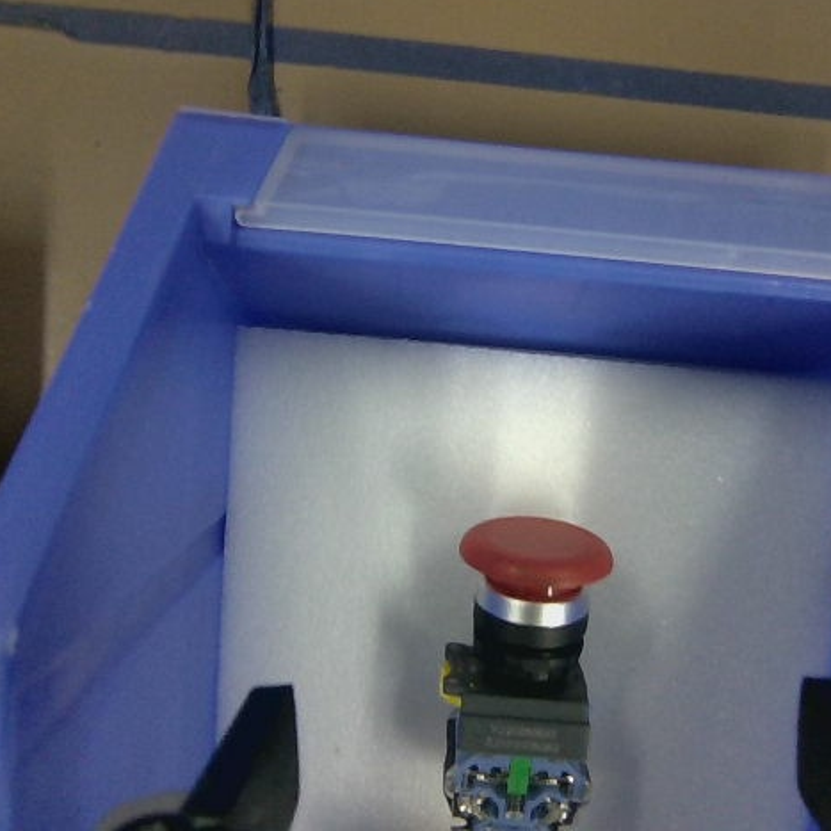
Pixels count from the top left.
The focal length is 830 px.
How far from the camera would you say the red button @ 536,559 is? 20.0 centimetres or so.
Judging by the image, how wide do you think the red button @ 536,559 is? Something like 3.7 centimetres.
